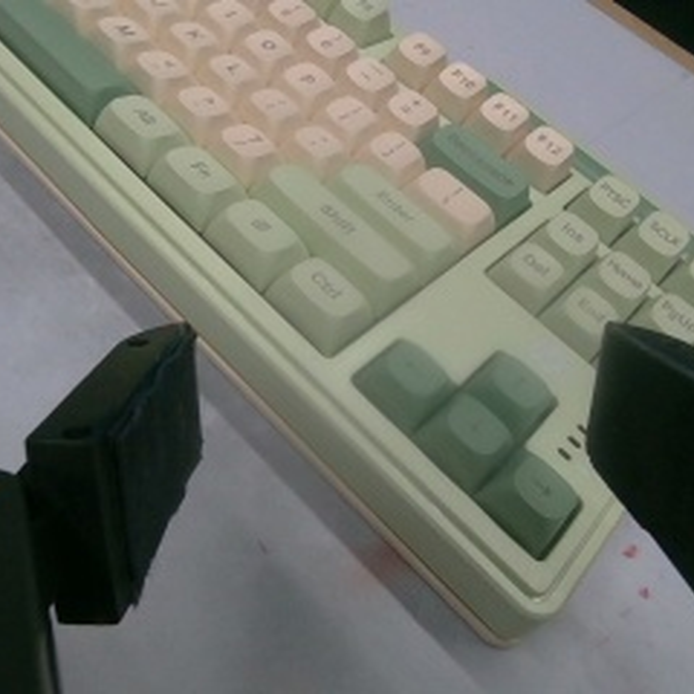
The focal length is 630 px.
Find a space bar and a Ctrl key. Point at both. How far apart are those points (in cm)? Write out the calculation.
Space bar: at (33, 30), depth ≈ 17.8 cm
Ctrl key: at (313, 296), depth ≈ 15.0 cm
Gap in the image plane ≈ 11.3 cm
Depth gap = 17.8 - 15.0 = 2.8 cm
Distance = √(gap in the image plane² + depth gap²) = √(11.3² + 2.8²) = 11.6 cm
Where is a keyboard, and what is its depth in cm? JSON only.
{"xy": [394, 247], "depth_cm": 17.0}
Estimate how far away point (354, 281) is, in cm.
16.0
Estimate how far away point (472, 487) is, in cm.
13.8
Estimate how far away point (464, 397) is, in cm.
14.4
